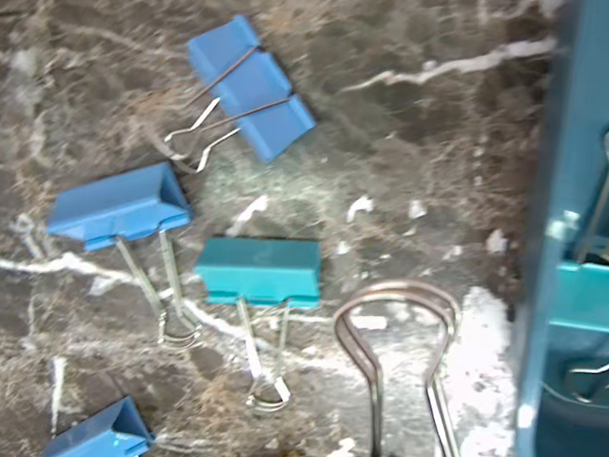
| the point at (484,92) z distance from camera (cm) | 18.5 |
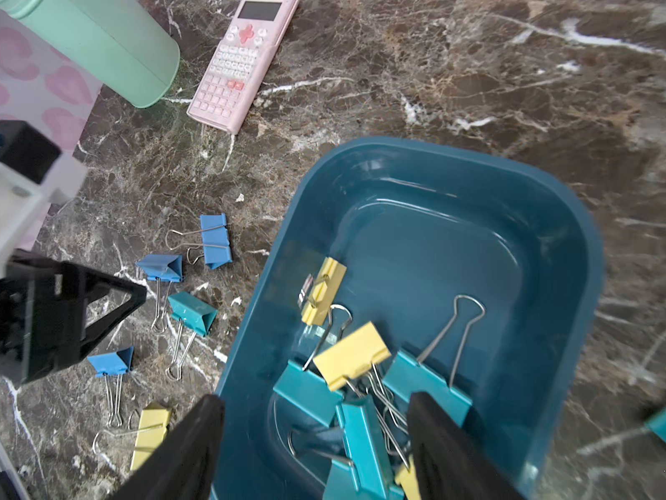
| the point at (378,73) z distance from camera (cm) | 26.8 |
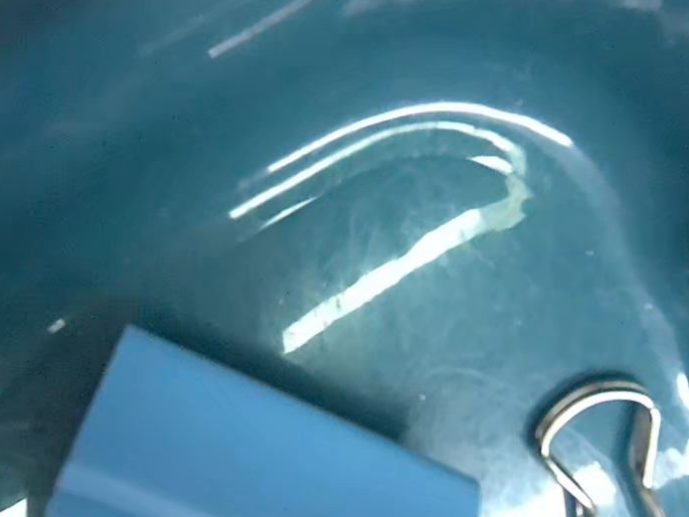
| the point at (227,188) z distance from camera (cm) | 8.9 |
